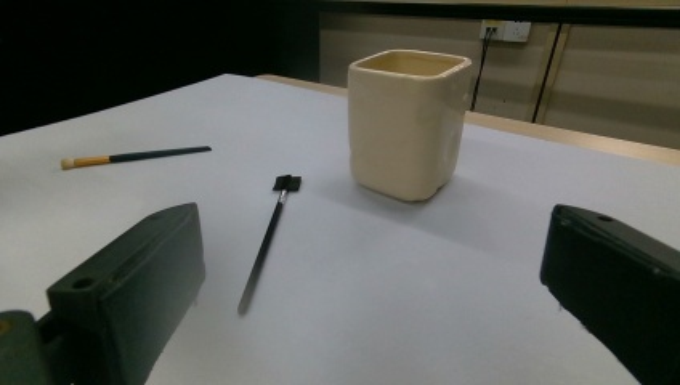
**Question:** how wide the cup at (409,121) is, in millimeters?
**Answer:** 96 mm

